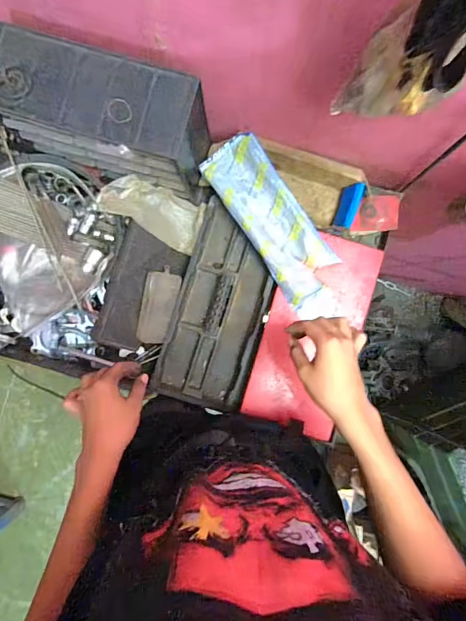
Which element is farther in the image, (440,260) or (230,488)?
(440,260)

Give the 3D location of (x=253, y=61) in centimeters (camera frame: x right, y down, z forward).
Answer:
(2.9, -34.0, 49.7)

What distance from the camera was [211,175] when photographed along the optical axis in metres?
0.634

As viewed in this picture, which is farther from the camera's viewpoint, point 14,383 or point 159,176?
point 14,383

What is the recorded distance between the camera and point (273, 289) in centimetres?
66.9

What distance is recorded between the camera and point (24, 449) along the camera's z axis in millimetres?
1443

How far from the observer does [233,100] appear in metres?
0.586

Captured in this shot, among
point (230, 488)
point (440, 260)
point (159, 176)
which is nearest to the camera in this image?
point (230, 488)

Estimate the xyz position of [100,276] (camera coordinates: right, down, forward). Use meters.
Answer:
(-0.232, -0.060, 0.637)

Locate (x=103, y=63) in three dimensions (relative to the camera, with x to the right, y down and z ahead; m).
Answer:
(-0.179, -0.341, 0.510)

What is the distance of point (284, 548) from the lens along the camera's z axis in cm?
30.0

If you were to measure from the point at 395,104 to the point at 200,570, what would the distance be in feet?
1.553

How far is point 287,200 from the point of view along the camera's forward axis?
0.627 m

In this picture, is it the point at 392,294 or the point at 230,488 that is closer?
the point at 230,488

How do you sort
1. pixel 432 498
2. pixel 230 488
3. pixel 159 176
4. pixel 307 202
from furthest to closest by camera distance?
pixel 432 498, pixel 307 202, pixel 159 176, pixel 230 488

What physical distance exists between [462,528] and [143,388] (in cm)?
95.0

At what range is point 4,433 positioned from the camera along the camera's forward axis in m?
1.437

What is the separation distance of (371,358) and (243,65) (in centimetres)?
110.3

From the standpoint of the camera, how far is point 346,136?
0.580 meters

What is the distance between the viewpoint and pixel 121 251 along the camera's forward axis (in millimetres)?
639

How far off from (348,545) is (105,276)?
540mm

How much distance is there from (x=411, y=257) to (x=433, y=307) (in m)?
0.221

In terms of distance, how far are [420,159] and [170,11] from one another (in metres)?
0.412
